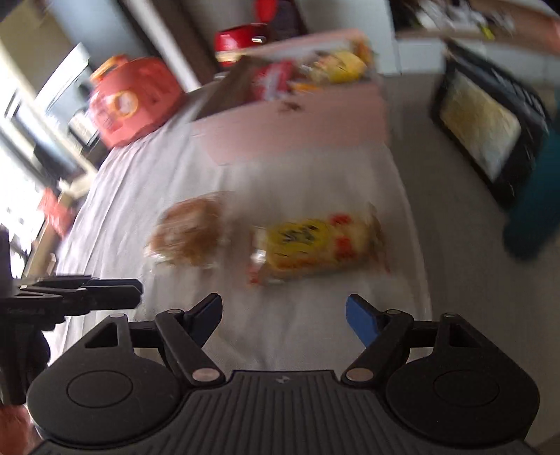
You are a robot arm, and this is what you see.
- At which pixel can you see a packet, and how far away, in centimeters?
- (315, 245), 17.7 cm
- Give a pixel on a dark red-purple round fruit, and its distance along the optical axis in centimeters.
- I can't see the dark red-purple round fruit here.
